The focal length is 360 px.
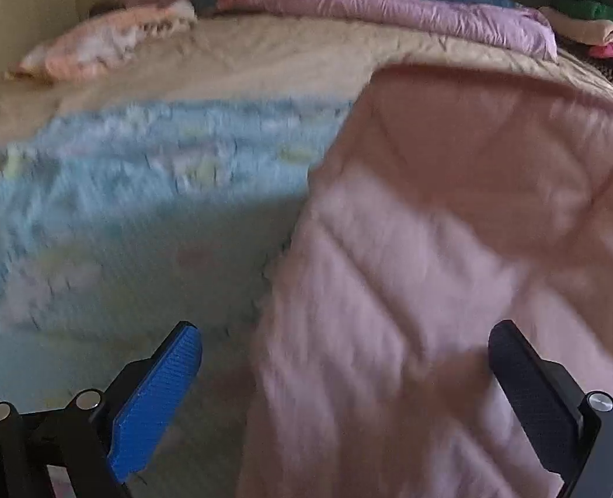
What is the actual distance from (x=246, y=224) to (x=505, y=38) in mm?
1054

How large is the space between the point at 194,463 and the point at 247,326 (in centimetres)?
9.1

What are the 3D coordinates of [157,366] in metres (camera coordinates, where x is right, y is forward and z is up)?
(-0.040, 0.087, -0.031)

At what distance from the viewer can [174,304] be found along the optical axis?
0.735 ft

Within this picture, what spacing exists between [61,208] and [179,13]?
0.78m

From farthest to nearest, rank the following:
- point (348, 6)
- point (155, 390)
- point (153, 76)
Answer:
point (348, 6) > point (153, 76) > point (155, 390)

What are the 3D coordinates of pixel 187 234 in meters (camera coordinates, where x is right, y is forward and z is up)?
(-0.092, 0.268, 0.010)

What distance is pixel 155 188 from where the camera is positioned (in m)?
0.30

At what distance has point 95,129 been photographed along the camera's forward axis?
0.39m

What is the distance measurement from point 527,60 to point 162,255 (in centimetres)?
108.2

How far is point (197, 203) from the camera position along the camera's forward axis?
293 mm

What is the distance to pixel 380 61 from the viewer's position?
61.4cm

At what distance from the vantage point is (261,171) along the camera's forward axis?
323 mm

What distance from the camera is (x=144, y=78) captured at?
533 millimetres

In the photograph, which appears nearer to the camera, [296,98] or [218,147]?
[218,147]

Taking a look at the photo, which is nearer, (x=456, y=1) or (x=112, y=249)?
(x=112, y=249)

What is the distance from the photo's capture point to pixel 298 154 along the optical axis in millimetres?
342

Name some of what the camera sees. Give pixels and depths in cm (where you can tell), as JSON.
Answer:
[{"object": "pink quilted blanket", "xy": [490, 265]}, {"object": "light blue cartoon-print sheet", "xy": [109, 219], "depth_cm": 27.7}]
